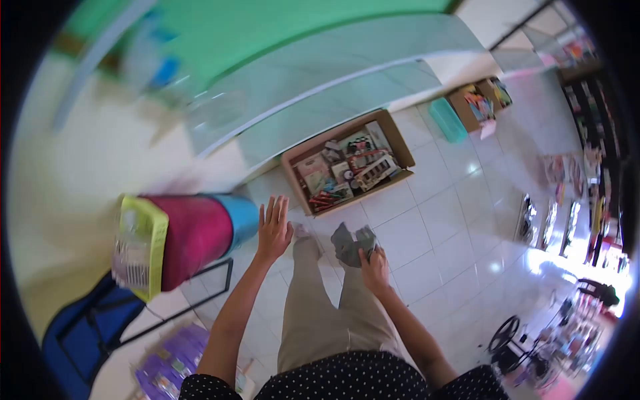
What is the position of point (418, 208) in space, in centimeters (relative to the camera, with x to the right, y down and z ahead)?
(57.6, 1.0, 111.8)

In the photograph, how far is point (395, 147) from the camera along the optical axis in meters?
1.00

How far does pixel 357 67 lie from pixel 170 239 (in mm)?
575

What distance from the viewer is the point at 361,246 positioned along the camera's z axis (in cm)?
46.7

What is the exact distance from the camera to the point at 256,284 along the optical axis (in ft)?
1.29

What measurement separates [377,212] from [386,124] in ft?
1.65

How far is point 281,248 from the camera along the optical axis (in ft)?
1.51

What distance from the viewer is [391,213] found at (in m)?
1.15

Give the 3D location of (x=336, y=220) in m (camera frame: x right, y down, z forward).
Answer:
(0.090, 0.080, 1.203)

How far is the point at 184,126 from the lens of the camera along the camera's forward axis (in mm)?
264

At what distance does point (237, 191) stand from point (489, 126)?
5.274 feet

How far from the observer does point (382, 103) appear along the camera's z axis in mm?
473

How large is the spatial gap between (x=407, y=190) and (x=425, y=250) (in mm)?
394

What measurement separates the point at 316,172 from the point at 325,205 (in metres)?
0.20

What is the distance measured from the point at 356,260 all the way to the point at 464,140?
1145mm

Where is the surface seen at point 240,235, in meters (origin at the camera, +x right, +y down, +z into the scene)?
(-0.365, 0.127, 0.868)

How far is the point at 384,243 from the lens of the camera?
3.836 ft

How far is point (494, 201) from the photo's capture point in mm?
1101
